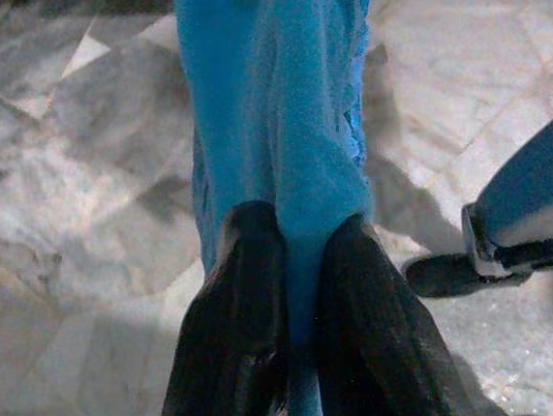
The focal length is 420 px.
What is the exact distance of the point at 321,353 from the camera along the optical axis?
0.228ft

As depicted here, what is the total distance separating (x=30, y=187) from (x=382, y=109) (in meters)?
0.780

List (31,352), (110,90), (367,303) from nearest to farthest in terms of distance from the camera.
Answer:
(367,303), (31,352), (110,90)

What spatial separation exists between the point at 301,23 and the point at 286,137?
0.087 ft

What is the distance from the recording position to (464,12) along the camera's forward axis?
0.892 m

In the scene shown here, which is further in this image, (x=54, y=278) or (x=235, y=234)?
(x=54, y=278)

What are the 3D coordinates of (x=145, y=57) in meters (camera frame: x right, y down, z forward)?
(-0.315, -0.361, 0.987)

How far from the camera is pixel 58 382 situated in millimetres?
756

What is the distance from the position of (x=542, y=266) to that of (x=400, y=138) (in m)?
0.448

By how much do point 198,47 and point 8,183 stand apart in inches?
38.78

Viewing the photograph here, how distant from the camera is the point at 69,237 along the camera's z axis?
2.796 ft

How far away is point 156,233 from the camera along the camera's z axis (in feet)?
2.690

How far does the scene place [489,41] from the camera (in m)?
0.859

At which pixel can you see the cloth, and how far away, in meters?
[277, 109], 0.087 meters

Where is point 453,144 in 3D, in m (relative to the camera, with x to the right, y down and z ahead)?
(0.330, -0.119, 0.789)

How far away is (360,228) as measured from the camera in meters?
0.074

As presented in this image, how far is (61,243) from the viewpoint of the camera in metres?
0.850

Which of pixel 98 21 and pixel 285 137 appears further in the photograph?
pixel 98 21
